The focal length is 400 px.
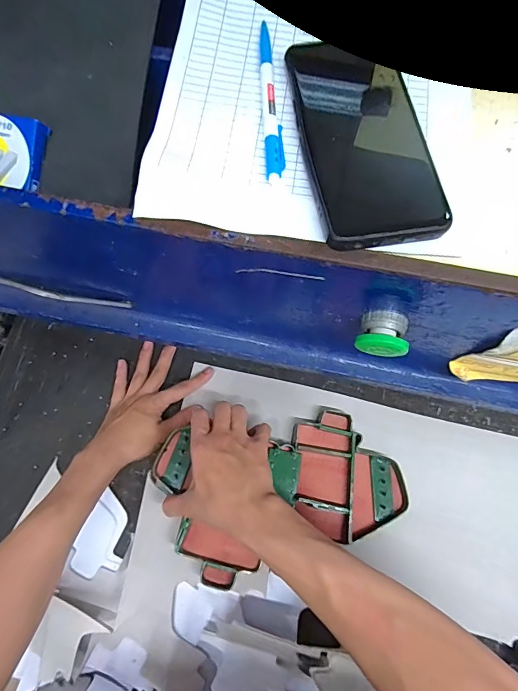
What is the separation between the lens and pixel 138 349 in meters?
0.564

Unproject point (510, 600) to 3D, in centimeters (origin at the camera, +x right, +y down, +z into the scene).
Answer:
(29.4, 29.8, 47.1)

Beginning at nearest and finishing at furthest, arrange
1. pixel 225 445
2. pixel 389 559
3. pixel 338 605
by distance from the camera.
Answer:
1. pixel 338 605
2. pixel 225 445
3. pixel 389 559

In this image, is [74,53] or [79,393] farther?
[79,393]

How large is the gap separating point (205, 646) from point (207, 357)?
13.59 inches

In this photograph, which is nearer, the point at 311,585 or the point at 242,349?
the point at 311,585

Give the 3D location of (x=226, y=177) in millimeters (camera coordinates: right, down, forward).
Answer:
(-21, -109, 262)

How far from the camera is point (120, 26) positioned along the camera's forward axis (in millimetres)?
317

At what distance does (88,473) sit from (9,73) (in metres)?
0.365

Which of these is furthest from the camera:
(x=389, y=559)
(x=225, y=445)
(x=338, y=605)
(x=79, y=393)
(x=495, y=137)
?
(x=79, y=393)

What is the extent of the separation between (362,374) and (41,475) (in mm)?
430

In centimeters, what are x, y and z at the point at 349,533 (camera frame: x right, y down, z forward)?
(10.3, 21.4, 46.0)

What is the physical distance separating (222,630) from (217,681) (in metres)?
0.067

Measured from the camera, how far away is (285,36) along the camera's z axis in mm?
299

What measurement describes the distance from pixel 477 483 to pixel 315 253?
0.464 meters

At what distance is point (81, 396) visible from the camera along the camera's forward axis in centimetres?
55.8

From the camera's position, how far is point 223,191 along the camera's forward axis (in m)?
0.258

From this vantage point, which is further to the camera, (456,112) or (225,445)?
(225,445)

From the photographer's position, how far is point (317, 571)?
32.7 centimetres

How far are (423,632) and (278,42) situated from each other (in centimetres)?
43.1

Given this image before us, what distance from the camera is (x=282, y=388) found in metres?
0.584

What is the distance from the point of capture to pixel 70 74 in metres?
0.316

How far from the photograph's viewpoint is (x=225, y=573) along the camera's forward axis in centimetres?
44.2
